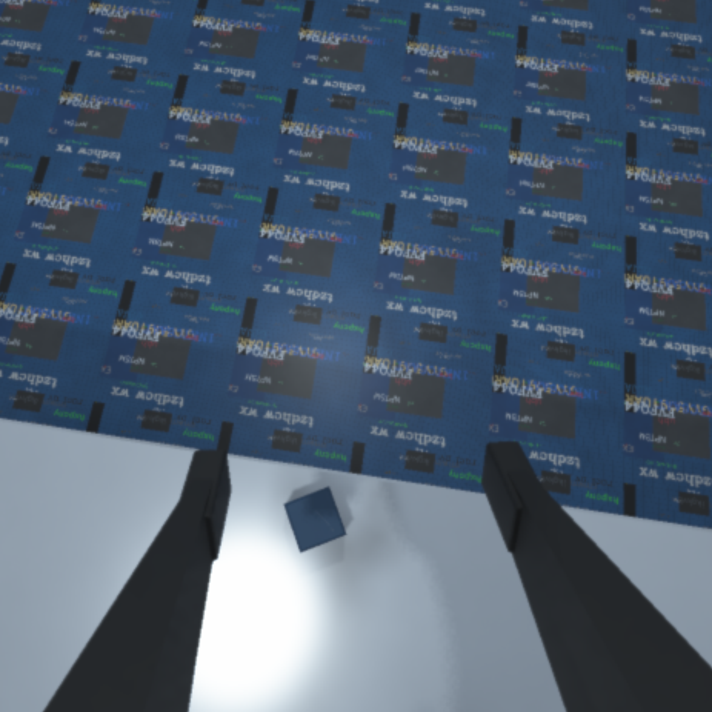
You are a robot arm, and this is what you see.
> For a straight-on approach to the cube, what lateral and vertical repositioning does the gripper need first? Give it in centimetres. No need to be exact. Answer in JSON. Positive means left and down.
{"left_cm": 1, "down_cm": 13}
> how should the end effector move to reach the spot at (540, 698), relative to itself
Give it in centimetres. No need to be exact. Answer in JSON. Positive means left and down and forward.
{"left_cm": -12, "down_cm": 22, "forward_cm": 6}
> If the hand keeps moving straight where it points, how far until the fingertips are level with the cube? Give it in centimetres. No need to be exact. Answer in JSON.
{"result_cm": 11}
